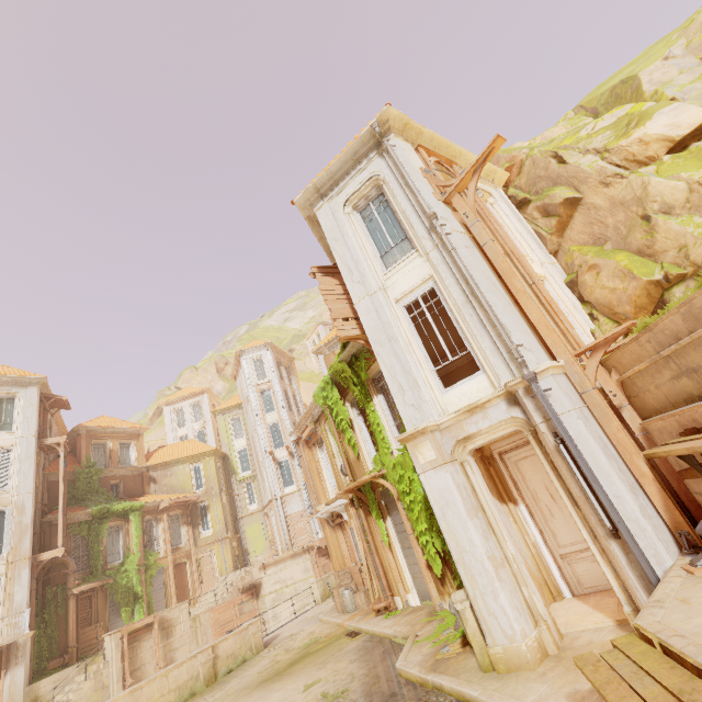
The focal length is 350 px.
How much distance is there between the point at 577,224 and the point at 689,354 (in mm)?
6342

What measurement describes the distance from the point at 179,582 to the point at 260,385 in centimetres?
1840

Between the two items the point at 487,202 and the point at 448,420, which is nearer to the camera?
the point at 448,420

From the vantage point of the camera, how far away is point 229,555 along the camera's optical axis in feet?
105

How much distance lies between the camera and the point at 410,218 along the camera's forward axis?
9.45 m

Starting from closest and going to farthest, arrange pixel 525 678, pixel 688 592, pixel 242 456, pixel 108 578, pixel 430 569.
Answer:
pixel 688 592
pixel 525 678
pixel 430 569
pixel 108 578
pixel 242 456

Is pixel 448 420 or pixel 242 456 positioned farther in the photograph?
pixel 242 456

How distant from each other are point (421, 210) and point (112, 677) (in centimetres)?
2838

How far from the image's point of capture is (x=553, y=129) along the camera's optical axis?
1502 cm

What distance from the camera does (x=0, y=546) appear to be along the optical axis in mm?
20906

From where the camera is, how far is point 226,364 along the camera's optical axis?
66688 mm

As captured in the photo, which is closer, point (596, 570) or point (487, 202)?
point (596, 570)

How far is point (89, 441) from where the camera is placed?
102 feet

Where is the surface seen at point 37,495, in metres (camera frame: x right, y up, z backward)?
(-22.11, -10.18, -24.78)

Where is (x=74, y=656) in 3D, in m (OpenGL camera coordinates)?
(-17.04, -18.79, -21.59)

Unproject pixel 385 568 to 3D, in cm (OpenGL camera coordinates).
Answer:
(131, -825, -1330)

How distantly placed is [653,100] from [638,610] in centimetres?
1502

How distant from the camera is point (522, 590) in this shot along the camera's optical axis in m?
6.76

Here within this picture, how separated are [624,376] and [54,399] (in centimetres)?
3461

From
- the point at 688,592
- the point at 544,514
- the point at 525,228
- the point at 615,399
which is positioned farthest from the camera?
the point at 525,228

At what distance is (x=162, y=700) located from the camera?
11844 mm

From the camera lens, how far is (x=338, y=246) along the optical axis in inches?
422

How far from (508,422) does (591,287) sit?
5.98 meters
